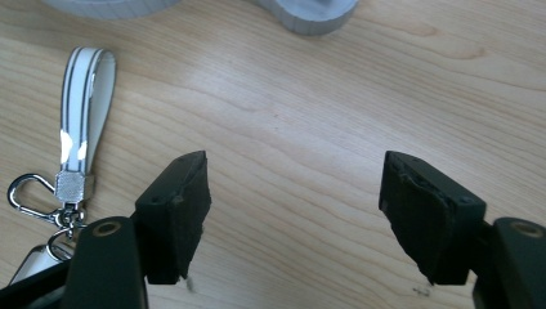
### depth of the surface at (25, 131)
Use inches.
6.6 inches

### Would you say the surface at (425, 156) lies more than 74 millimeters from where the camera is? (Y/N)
Y

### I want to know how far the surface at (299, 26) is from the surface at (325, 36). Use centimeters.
1.9 centimeters

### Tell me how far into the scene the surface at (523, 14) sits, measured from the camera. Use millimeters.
181 millimeters

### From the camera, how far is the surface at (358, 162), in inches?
6.7 inches

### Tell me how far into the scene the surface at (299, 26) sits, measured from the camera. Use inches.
6.7 inches

